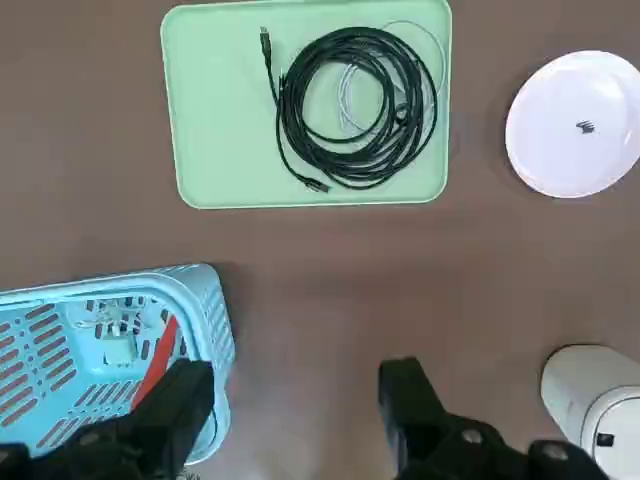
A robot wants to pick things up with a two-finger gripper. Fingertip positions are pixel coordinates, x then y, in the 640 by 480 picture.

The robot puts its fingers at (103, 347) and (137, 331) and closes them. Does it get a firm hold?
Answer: Yes

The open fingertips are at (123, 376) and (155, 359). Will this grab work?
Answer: No

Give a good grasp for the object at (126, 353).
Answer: [[98, 335], [144, 337]]

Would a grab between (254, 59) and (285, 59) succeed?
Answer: Yes

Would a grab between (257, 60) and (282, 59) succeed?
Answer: Yes

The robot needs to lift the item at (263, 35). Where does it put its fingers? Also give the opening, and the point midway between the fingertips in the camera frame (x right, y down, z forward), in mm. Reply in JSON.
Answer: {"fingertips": [[259, 64], [281, 62]], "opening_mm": 30, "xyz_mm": [-69, -238, 506]}

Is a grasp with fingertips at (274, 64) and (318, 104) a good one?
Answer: No

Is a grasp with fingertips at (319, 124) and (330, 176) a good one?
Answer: No

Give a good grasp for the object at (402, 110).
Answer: [[372, 113], [427, 149]]

